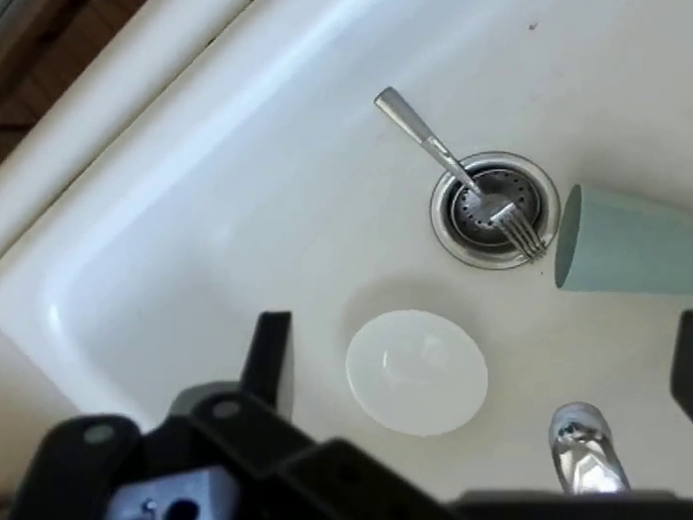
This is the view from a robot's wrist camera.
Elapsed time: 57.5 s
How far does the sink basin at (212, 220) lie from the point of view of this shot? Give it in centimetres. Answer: approximately 67.7 centimetres
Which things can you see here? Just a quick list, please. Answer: Fork, cup, white dish, drain, faucet, sink, gripper parts
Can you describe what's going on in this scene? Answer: The camera looks down into a white sink with a metal drain, where a fork rests across the drain opening. A pale green cup lies on its side nearby, and a white oval dish sits closer to the faucet. Dark gripper parts show along the bottom and right edges of the view.
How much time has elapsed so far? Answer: The elapsed time is 57.5 seconds.
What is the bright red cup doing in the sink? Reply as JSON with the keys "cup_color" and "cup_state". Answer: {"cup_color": "pale green, not bright red", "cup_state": "lying on its side"}
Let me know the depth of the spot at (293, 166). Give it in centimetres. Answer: approximately 64.8 centimetres
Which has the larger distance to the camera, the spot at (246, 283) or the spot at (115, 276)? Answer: the spot at (246, 283)
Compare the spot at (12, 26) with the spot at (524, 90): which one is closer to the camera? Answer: the spot at (524, 90)
